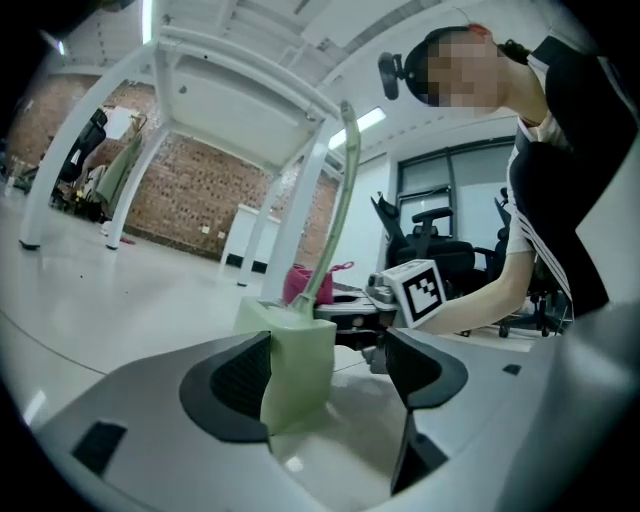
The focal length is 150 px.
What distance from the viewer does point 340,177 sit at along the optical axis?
10.921ft

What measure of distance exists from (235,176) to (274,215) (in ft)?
3.00

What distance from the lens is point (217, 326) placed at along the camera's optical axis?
26.7 cm

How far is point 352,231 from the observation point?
9.026 ft

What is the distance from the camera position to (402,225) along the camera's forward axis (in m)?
2.33

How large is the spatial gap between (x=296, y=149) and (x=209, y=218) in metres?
1.98

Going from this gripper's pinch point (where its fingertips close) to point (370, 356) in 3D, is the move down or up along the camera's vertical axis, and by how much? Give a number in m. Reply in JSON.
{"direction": "down", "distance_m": 0.090}

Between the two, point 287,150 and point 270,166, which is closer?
point 287,150

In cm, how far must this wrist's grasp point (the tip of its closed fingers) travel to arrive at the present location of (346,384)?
18.1

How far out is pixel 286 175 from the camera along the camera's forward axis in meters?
2.59

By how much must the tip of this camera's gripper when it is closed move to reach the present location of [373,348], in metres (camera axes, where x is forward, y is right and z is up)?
(0.079, 0.058, -0.076)

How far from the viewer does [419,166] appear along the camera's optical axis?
7.623ft

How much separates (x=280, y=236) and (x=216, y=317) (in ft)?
0.85

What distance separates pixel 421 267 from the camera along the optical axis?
0.563 feet

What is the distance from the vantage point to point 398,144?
7.256 feet

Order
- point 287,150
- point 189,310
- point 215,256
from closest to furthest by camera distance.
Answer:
point 189,310 → point 287,150 → point 215,256

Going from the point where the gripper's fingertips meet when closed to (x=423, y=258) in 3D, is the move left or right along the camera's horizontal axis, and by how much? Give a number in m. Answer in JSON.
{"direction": "right", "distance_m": 0.519}

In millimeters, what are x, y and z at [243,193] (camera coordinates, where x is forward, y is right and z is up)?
(2148, -1332, 1016)

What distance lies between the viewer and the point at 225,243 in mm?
2028

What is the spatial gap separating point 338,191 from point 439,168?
2.15 metres

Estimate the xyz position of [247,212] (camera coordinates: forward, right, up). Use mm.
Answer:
(1802, -1031, 577)

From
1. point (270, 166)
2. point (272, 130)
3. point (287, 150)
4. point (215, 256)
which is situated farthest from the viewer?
point (215, 256)

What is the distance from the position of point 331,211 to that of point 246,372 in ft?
11.23

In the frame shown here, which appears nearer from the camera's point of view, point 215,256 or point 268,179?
point 215,256

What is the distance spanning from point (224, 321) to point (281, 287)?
162 millimetres

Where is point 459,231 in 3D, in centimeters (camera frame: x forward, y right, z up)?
(163.7, 178.2, 33.9)

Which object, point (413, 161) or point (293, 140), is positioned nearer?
point (293, 140)
